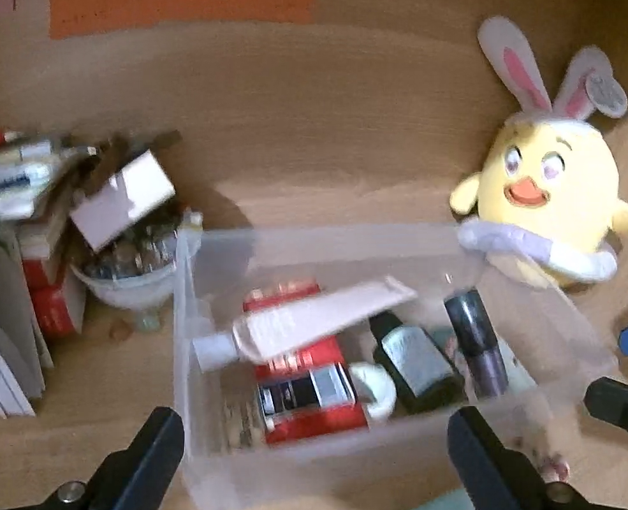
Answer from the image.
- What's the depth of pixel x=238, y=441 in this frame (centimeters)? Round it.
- 20 cm.
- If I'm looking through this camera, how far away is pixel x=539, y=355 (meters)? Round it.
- 0.26 m.
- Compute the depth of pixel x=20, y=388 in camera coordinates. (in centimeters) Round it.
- 18 cm.
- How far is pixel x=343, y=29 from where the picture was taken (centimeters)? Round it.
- 30 cm.
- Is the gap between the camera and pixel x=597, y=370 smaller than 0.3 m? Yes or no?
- Yes.
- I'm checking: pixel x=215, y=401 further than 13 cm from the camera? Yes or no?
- Yes.
